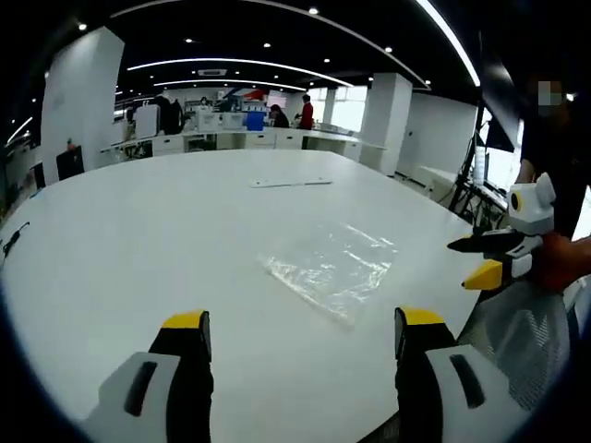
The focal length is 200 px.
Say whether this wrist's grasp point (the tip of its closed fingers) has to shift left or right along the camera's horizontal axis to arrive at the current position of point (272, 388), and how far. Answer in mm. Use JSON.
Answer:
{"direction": "left", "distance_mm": 24}

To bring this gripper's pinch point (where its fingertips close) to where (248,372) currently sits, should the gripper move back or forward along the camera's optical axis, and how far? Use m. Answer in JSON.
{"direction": "forward", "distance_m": 0.023}

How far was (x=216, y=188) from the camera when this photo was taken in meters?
0.510

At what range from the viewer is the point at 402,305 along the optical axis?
0.803 feet

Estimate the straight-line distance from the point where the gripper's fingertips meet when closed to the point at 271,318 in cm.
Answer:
11.2

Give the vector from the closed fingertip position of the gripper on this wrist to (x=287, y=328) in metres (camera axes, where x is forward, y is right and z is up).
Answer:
(0.079, -0.012, -0.072)

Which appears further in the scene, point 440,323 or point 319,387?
point 319,387

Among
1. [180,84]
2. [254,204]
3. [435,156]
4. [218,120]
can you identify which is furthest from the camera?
[180,84]

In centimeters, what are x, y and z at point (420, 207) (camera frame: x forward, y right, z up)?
(64.1, 45.7, 5.8)

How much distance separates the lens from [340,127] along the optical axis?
16.851 ft

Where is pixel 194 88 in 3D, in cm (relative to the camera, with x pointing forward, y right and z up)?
(490.4, -372.4, 472.8)

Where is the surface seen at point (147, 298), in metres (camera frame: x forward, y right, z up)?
(0.187, -0.204, -0.101)

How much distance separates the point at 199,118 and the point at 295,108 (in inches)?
207.56

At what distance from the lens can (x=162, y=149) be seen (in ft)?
5.399

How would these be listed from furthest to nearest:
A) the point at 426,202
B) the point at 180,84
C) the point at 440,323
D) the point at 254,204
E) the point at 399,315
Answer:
the point at 180,84
the point at 426,202
the point at 254,204
the point at 399,315
the point at 440,323

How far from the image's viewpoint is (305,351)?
17.9 centimetres

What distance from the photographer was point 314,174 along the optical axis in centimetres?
74.5

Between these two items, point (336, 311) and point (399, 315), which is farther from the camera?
point (336, 311)

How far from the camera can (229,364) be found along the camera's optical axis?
0.494 ft

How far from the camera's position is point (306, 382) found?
0.480 feet

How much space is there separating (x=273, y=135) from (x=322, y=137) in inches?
33.85

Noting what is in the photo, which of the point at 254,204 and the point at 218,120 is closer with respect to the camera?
the point at 254,204

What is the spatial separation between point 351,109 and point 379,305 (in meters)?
6.274

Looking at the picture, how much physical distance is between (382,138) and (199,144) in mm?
4220

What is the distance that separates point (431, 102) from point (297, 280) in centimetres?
572.7

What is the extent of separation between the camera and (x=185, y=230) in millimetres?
329

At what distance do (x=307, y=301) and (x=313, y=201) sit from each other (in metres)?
0.322
